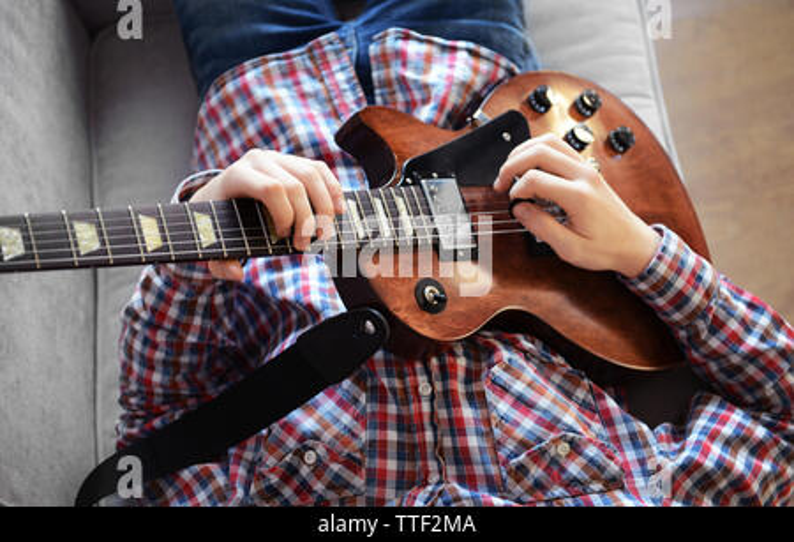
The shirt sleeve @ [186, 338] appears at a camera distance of 121 cm.
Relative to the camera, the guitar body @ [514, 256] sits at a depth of 121 cm.
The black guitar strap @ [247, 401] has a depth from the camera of 116 cm.
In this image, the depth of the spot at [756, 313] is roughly 125 cm.
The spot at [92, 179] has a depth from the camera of 143 cm.
